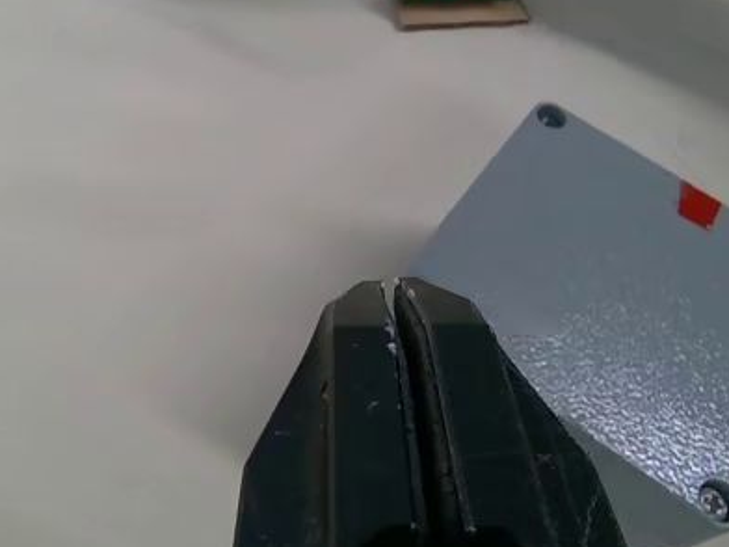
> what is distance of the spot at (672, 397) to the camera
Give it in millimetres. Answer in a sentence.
From where the picture was taken, the spot at (672, 397) is about 125 mm away.
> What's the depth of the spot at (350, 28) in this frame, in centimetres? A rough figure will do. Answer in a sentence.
The spot at (350, 28) has a depth from the camera of 22 cm.
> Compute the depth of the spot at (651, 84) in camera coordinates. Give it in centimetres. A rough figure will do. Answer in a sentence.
In this image, the depth of the spot at (651, 84) is roughly 24 cm.
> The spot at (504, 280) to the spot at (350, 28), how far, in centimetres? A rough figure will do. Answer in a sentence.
The straight-line distance between the spot at (504, 280) and the spot at (350, 28) is 12 cm.
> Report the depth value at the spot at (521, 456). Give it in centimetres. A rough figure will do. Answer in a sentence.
The spot at (521, 456) sits 6 cm from the camera.
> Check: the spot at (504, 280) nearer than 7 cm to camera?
no
